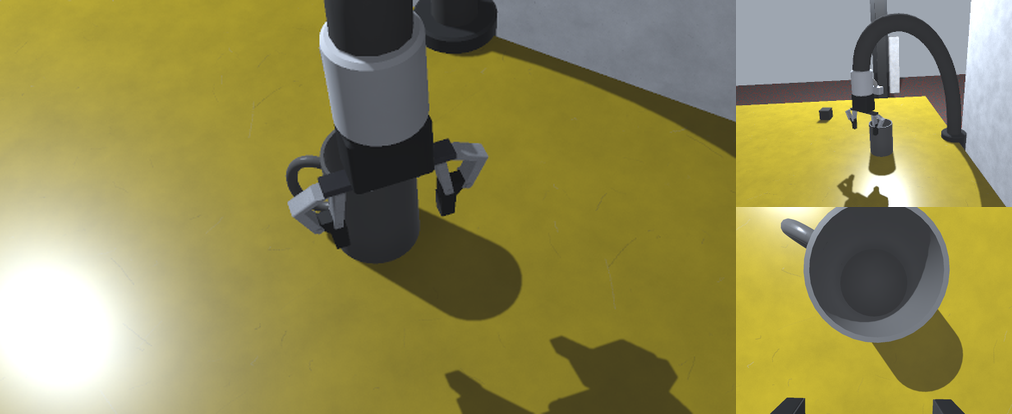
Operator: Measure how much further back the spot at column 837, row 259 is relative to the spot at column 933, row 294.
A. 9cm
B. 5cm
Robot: B
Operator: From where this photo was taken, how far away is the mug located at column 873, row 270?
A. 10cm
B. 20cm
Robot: B
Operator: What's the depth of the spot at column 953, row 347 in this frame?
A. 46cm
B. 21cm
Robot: B
